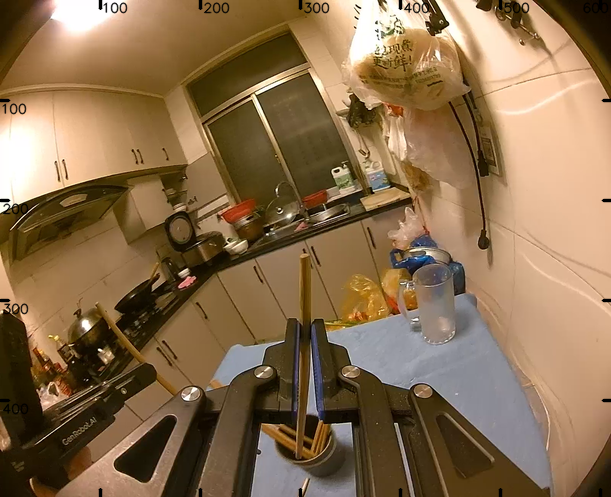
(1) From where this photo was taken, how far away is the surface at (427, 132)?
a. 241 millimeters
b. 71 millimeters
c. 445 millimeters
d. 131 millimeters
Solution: c
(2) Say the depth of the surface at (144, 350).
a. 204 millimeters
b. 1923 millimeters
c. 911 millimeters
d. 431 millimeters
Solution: c
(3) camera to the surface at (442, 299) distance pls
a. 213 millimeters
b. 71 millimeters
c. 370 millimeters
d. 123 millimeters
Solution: c
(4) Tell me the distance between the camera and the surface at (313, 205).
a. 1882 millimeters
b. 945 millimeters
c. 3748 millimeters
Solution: a
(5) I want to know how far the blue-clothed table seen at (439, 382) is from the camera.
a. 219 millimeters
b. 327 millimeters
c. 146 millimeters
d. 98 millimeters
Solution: b
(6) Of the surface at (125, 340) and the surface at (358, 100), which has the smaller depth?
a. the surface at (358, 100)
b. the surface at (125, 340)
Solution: b
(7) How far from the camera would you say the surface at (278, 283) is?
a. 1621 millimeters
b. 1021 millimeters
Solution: a
